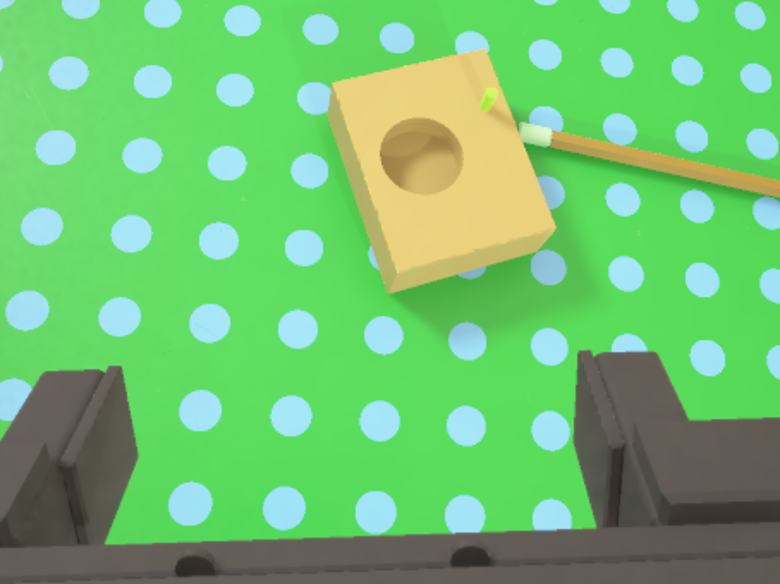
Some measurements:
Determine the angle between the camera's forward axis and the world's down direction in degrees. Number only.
18
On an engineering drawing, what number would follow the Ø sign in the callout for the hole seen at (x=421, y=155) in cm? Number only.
3.2
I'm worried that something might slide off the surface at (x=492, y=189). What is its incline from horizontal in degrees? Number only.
0
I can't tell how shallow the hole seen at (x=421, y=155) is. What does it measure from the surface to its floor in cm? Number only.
1.2
